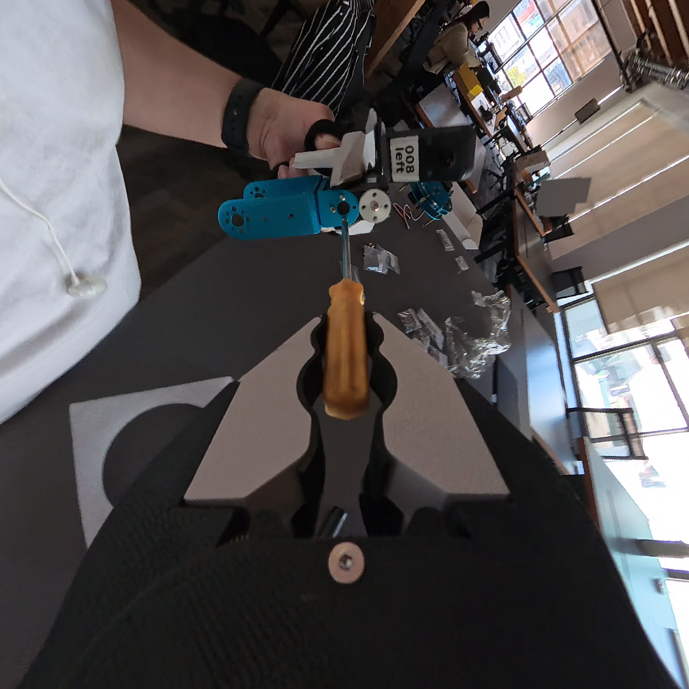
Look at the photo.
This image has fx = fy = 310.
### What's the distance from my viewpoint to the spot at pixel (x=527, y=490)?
0.064m

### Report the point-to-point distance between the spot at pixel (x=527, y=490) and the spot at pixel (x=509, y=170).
5.396m

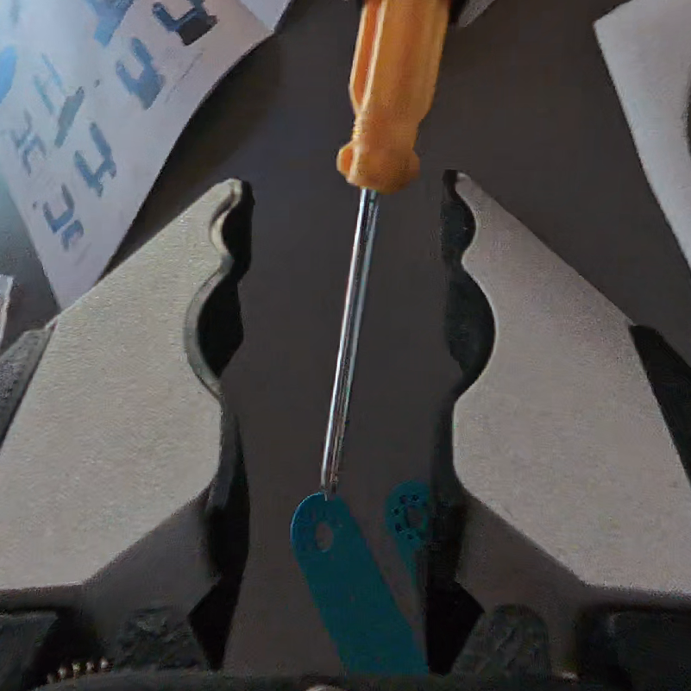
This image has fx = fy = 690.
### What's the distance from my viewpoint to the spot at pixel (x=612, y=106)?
0.232m

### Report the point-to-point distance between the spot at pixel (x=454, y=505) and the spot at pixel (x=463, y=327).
0.038m

